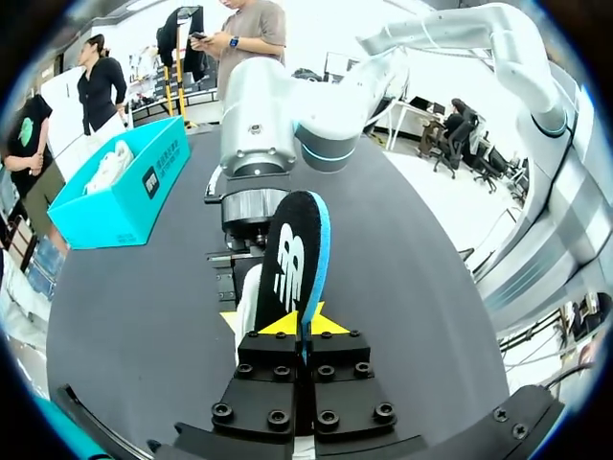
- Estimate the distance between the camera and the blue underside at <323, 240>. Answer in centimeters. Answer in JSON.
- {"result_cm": 10.2}
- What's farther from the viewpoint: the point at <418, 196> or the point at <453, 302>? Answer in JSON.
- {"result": "point at <418, 196>"}
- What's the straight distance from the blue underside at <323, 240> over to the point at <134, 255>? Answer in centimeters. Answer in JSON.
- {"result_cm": 38.3}
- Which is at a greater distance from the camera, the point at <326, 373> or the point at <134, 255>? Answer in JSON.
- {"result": "point at <134, 255>"}
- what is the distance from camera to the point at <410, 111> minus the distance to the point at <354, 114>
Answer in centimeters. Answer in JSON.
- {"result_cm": 249.6}
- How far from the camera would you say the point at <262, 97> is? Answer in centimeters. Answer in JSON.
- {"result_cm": 20.3}
